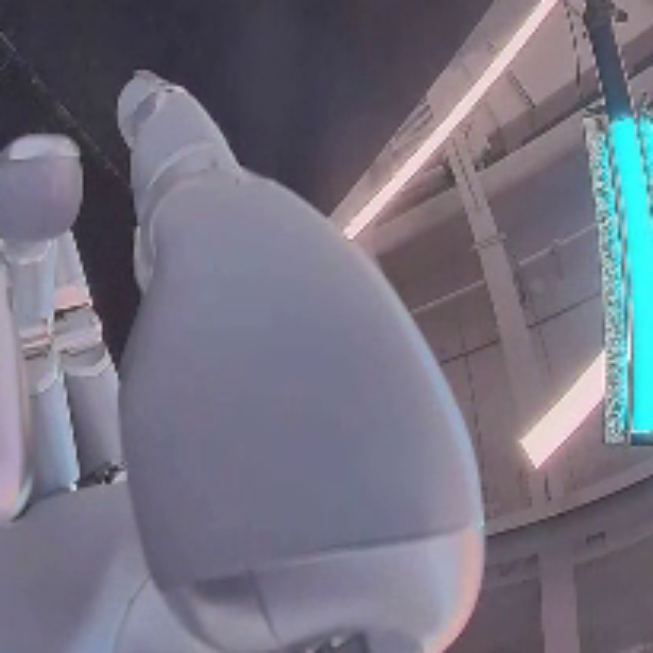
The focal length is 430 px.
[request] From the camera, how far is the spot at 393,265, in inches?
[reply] 130.7 inches
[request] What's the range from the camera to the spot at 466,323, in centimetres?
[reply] 279.8 centimetres
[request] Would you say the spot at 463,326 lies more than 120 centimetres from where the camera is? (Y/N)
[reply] Y
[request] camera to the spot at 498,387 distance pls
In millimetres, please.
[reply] 2519 millimetres
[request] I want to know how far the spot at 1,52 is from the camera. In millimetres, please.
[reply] 615 millimetres
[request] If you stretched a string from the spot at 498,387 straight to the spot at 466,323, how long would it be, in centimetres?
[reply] 41.5 centimetres
